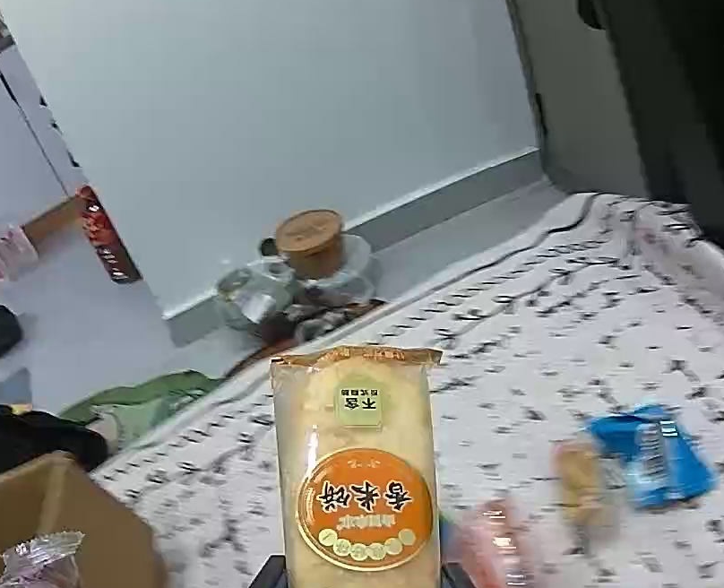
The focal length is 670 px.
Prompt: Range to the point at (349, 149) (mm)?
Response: Estimated at 1379 mm.

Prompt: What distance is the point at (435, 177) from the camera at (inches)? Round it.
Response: Depth: 58 in.

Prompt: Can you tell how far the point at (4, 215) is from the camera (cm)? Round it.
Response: That's 228 cm.

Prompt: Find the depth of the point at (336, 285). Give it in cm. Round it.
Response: Close to 129 cm.

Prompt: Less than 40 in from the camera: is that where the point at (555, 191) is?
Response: No.

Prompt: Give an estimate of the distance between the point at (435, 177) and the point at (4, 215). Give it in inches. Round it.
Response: Best guess: 68 in.

